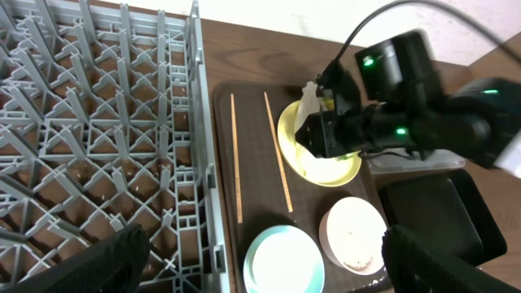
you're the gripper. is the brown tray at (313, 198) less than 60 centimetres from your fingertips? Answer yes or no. Yes
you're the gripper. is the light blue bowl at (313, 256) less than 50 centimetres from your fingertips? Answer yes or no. Yes
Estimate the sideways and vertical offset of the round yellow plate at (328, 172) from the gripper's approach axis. Right by 12.6 centimetres and down by 19.4 centimetres
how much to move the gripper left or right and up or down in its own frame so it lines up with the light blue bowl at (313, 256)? Right by 7.6 centimetres and down by 24.4 centimetres
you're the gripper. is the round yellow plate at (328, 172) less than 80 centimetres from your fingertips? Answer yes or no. Yes
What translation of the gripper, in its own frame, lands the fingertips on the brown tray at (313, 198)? Right by 9.2 centimetres, down by 21.9 centimetres and forward by 31.5 centimetres
